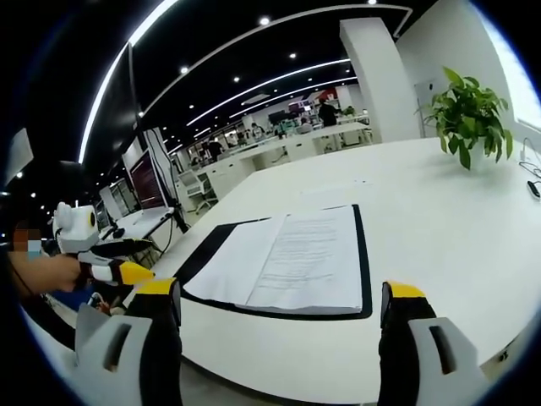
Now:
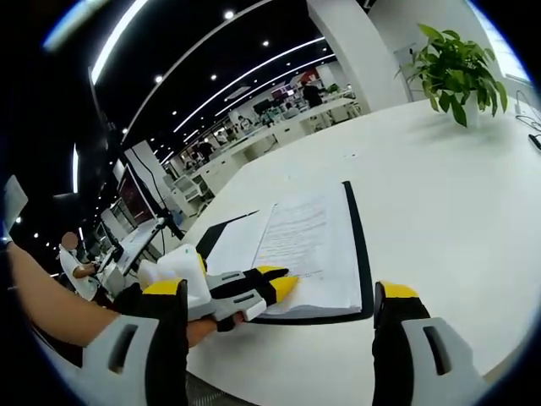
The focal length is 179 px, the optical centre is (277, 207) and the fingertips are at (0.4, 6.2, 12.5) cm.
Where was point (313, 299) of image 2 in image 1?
[319, 300]
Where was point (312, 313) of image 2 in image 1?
[317, 311]
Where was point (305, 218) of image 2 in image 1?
[316, 231]
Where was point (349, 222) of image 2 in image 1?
[355, 239]
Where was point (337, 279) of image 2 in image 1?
[342, 285]
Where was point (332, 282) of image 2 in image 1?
[337, 287]
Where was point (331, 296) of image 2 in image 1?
[335, 298]
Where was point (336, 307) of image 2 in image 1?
[341, 307]
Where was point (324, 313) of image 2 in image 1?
[328, 311]
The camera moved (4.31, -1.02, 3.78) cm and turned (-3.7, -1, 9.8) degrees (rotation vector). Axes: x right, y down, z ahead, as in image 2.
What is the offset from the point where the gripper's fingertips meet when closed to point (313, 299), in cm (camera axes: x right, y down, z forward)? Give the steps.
In image 1: (319, 300)
Lens distortion: too large to triangulate
Estimated depth ≈ 20.1 cm
Right of the camera ≈ 4.6 cm
Down from the camera ≈ 11.6 cm
Offset = (right, down, depth) - fingertips = (4.6, 11.6, 20.1) - (0.4, 6.2, 12.5) = (4.2, 5.4, 7.6) cm
Between the fingers? no
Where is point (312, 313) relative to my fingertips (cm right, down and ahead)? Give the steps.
In image 1: (317, 311)
Lens distortion: large, but it mostly cancels out here
With the camera's turn undone = (317, 311) rotated by (3.7, 1, -9.8) degrees = (335, 288)
Shift in y = 288 - 313 = -25 px
Pixels from centre = 288 - 207 = 81 px
Depth = (focal length × move down - pixels from centre × move ahead) / shift = (179 × (-1.02) - 81 × 3.78) / (-25) = (-182.58 - 306.18) / (-25) = -488.76 / (-25) = 19.6 cm
Right of the camera ≈ 4.4 cm
Down from the camera ≈ 13.4 cm
Offset = (right, down, depth) - fingertips = (4.4, 13.4, 19.6) - (0.4, 6.2, 12.5) = (4.0, 7.2, 7.1) cm
Between the fingers? no
